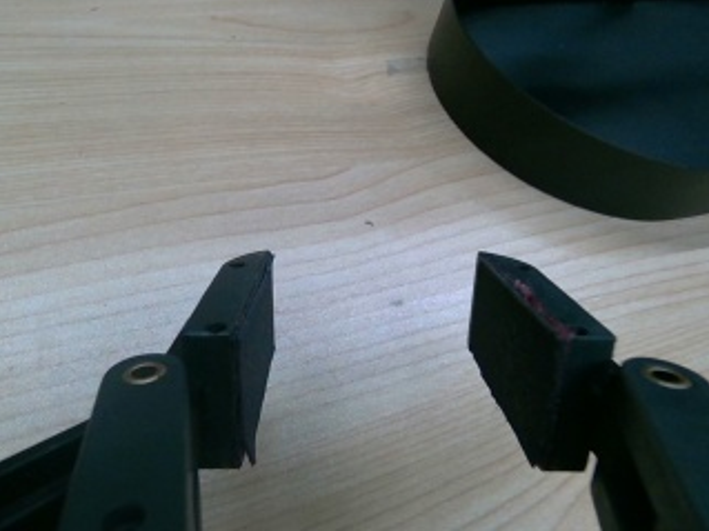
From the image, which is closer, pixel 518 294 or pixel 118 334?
pixel 518 294

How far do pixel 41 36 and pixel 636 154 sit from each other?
0.225 m

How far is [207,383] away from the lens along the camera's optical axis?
0.241 feet

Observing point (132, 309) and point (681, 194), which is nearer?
point (132, 309)

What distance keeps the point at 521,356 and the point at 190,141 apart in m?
0.136

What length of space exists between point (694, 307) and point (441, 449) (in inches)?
4.43

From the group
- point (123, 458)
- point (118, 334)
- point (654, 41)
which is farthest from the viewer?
point (654, 41)

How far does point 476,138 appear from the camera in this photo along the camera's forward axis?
0.196 m

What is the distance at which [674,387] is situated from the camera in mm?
67

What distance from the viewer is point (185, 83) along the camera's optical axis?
18.4 centimetres

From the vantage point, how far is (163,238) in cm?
14.7

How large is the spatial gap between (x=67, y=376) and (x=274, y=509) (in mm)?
63

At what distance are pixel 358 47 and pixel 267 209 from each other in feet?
0.337

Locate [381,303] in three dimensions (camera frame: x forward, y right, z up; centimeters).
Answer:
(15.1, 0.8, -1.2)

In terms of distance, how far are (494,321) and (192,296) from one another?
87 mm

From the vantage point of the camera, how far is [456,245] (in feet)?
0.556

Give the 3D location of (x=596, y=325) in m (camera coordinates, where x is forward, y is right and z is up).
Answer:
(0.075, 0.037, -0.009)

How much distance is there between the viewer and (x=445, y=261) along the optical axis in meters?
0.165

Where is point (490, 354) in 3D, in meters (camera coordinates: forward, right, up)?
(0.096, 0.026, -0.017)

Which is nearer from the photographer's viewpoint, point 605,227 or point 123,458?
point 123,458

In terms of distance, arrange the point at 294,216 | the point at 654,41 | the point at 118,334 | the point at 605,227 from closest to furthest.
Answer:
1. the point at 118,334
2. the point at 294,216
3. the point at 605,227
4. the point at 654,41

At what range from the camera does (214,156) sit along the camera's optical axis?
6.62 inches

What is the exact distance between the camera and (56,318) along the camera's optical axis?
0.127m
